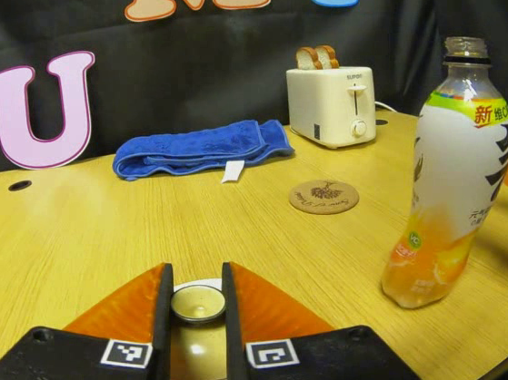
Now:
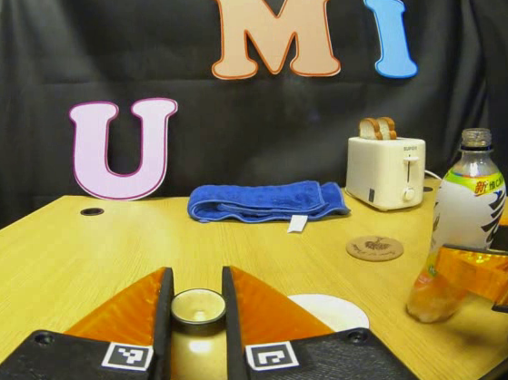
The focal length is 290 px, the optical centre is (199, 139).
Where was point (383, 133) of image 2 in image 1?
[322, 62]
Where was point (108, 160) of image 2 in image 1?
[32, 127]
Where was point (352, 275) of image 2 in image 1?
[297, 233]
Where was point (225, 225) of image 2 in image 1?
[153, 181]
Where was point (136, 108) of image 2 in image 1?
[52, 66]
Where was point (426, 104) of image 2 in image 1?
[370, 33]
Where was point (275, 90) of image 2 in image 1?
[199, 27]
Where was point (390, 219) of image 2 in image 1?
[340, 159]
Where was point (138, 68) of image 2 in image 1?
[50, 25]
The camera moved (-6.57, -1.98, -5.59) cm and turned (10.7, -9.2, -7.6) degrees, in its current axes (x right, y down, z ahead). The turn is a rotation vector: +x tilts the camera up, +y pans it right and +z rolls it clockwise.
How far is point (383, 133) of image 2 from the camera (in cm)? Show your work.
Same point in image 1: (322, 62)
Lens distortion: too large to triangulate
Depth by eye ≈ 60.3 cm
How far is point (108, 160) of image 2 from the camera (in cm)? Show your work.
Same point in image 1: (32, 127)
Lens distortion: too large to triangulate
Depth by eye ≈ 80.3 cm
